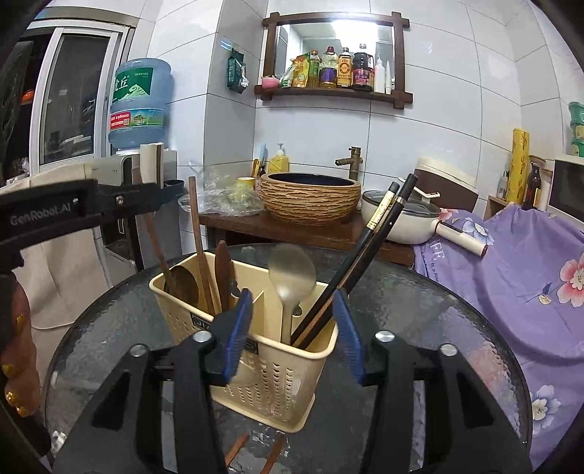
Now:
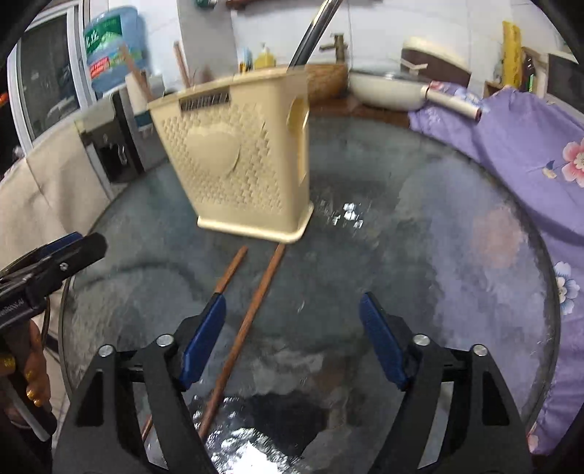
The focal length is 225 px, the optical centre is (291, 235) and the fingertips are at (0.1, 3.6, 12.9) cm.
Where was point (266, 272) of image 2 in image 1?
[267, 460]
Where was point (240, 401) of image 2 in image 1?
out of view
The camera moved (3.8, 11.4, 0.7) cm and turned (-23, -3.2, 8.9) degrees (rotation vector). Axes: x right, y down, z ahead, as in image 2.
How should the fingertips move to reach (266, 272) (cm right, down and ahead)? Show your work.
Match in image 1: (267, 460)
Lens distortion: too large to triangulate
Depth ≈ 19.8 cm
Right of the camera = (x - centre x) * depth / focal length = (266 - 291) * 19.8 / 225 = -2.2 cm
Down from the camera = (y - centre y) * depth / focal length = (272 - 235) * 19.8 / 225 = 3.3 cm
From the fingertips = (right, down, depth) - fingertips = (-2.2, 3.3, 19.8) - (0.1, 3.6, 12.9) = (-2.3, -0.3, 6.9) cm
Would the fingertips close on that exact spot? no
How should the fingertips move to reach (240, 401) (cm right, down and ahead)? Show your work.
Match in image 1: out of view, so can't triangulate
Depth ≈ 12.0 cm
Right of the camera ≈ -3.5 cm
Down from the camera ≈ 11.4 cm
From the fingertips = (right, down, depth) - fingertips = (-3.5, 11.4, 12.0) - (0.1, 3.6, 12.9) = (-3.6, 7.8, -0.9) cm
Would the fingertips close on that exact spot? no
